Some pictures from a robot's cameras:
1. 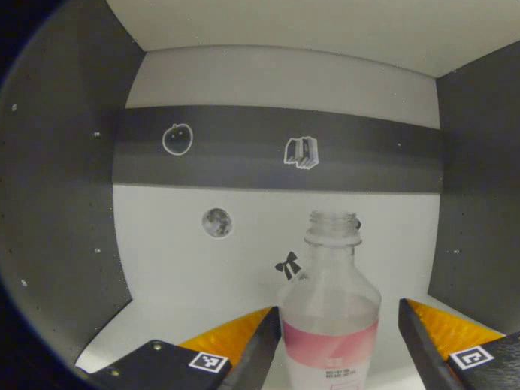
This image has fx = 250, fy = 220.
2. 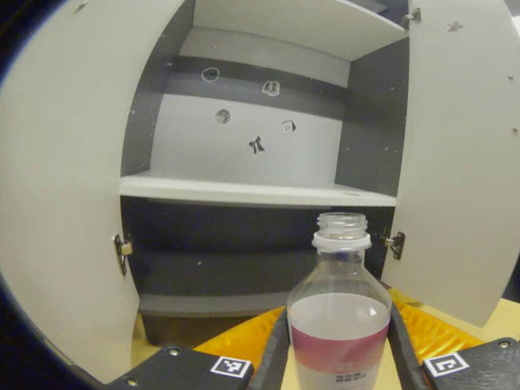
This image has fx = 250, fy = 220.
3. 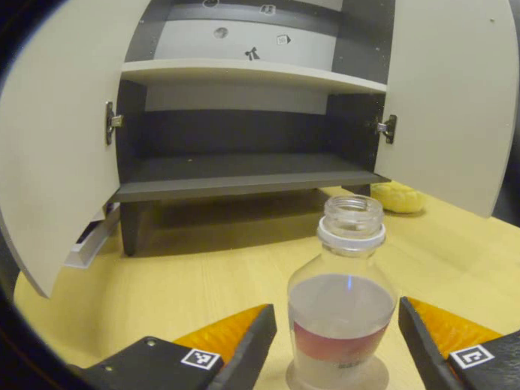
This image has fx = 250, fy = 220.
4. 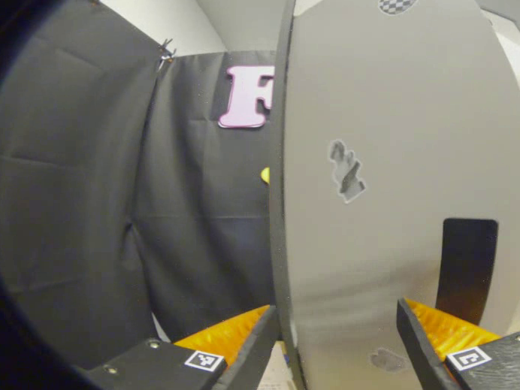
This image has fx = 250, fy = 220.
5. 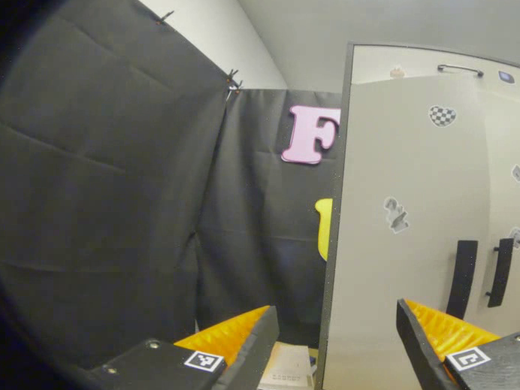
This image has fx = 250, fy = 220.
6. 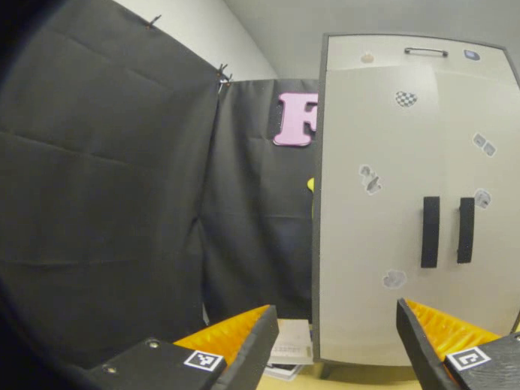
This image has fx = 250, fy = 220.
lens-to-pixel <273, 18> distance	71.6 inches
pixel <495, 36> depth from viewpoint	37.3 inches
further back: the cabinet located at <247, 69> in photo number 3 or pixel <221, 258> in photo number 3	pixel <221, 258> in photo number 3
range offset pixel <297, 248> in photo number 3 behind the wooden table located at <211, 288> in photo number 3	3.6 inches
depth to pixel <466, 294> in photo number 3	8.9 inches
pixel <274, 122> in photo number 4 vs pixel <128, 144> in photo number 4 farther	pixel <128, 144> in photo number 4
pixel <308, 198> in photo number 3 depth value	24.4 inches
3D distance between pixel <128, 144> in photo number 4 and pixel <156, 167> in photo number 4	6.3 inches
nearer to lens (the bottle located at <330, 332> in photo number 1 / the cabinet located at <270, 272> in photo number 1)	the bottle
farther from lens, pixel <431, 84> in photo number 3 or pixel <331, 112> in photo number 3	pixel <331, 112> in photo number 3
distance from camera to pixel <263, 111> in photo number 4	36.2 inches
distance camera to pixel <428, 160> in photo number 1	11.6 inches
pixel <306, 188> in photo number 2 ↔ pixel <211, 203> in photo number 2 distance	9.9 inches
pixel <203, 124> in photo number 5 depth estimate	44.3 inches
